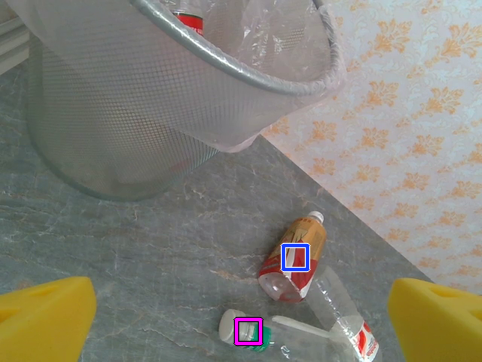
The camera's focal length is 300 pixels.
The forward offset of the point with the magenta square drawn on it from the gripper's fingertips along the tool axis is 7.1 in.
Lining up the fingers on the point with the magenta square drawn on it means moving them 0.4 in to the right and 10.1 in down.
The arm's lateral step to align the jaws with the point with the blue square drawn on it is 3.2 in to the right.
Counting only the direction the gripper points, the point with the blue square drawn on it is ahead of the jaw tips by 11.1 in.
